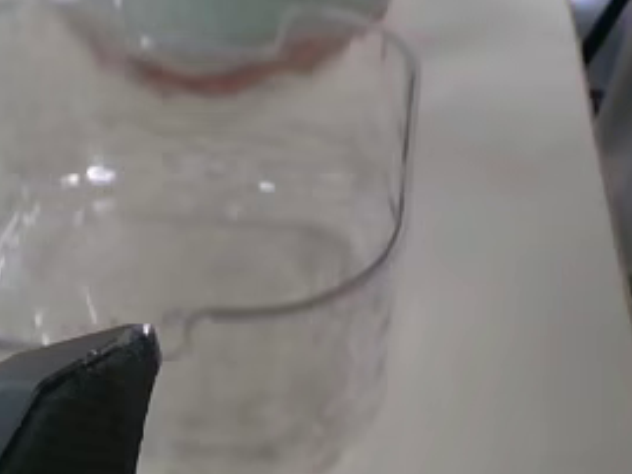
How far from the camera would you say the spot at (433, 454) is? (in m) 0.267
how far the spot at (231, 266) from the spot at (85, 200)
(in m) 0.066
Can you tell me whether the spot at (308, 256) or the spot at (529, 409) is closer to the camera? spot at (529, 409)
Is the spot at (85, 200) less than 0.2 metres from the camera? No.
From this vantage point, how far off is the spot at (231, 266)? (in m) 0.328
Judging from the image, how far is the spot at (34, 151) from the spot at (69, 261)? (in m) 0.062
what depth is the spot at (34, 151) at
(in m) 0.367
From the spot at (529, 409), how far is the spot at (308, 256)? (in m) 0.098
